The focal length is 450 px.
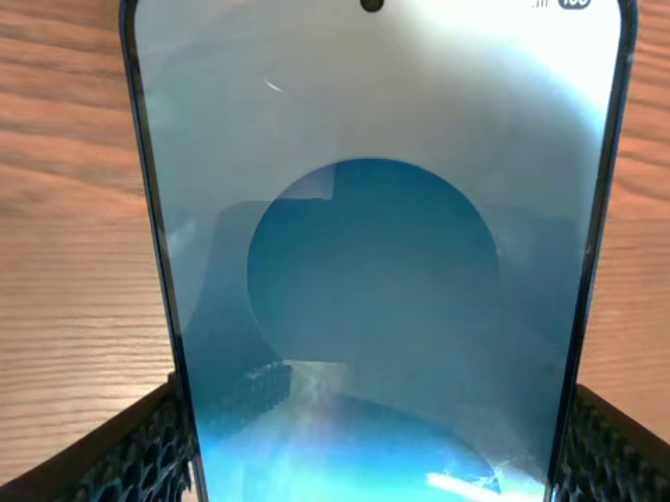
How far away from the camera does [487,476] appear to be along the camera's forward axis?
0.088 m

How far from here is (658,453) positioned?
63mm

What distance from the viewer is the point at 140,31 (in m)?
0.068

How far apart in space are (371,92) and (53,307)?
0.169 meters

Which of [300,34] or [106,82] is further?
[106,82]

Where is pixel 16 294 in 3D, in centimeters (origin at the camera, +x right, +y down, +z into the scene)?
(-12.0, 1.7, 18.2)

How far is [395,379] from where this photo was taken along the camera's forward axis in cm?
8.3

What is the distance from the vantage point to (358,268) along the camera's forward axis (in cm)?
7.7

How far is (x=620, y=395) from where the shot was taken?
0.812 feet

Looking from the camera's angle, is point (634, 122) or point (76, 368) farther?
point (634, 122)

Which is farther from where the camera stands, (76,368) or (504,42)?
(76,368)

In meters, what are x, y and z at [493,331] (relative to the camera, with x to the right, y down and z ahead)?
(0.028, 0.014, 0.078)

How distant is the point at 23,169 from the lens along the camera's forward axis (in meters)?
0.176

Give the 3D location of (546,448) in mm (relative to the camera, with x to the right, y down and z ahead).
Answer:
(41, 39, 85)

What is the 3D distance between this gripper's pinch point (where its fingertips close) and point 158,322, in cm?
12.7

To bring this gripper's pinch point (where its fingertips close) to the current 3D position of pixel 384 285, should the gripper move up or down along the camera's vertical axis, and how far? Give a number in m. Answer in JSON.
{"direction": "up", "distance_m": 0.028}

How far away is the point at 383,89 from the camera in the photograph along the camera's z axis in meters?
0.067

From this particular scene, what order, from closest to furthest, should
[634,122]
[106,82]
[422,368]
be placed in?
[422,368]
[106,82]
[634,122]

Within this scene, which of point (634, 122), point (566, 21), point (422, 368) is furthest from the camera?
point (634, 122)

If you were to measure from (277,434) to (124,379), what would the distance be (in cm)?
12.9

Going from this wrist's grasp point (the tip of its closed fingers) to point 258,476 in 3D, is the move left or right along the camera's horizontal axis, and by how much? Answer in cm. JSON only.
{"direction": "left", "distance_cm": 2.3}

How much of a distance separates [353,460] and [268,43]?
0.077 metres

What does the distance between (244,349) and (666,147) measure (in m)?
0.257

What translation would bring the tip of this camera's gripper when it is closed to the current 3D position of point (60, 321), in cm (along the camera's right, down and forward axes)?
(-11.4, -0.6, 9.1)

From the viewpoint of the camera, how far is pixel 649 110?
22.5 centimetres

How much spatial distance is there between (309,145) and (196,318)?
3.7 centimetres

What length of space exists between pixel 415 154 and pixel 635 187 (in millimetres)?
221
